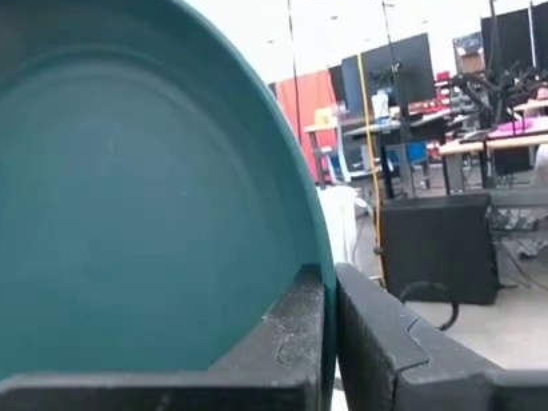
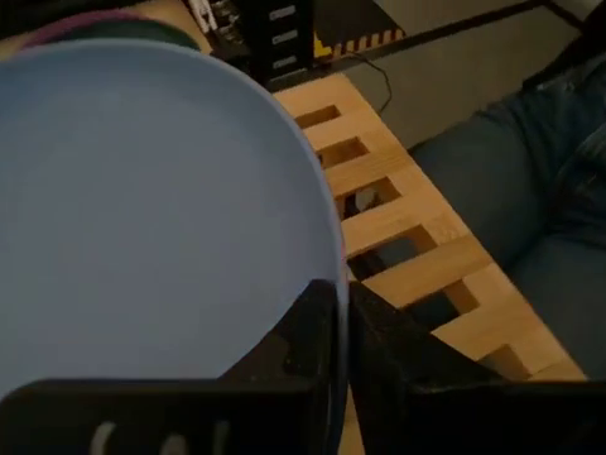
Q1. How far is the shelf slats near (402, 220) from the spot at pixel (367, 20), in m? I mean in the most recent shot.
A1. ~1.98 m

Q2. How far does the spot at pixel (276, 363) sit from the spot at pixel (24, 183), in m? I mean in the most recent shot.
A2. Somewhere around 0.15 m.

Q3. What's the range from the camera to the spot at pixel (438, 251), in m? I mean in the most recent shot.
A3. Depth: 0.16 m.

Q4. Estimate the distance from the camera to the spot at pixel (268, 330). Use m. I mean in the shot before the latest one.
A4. Maybe 0.07 m.

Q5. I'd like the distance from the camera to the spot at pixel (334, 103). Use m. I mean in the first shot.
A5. Looks like 4.10 m.

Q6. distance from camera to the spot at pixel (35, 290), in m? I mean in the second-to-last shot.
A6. Close to 0.15 m.

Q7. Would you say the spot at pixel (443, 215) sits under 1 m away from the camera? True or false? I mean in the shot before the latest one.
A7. false

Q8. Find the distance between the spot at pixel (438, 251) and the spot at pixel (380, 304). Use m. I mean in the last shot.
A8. 0.08 m

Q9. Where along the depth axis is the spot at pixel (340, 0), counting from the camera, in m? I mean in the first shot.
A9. Somewhere near 4.19 m.

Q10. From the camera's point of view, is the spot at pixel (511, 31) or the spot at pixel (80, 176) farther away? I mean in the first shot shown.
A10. The spot at pixel (511, 31) is more distant.

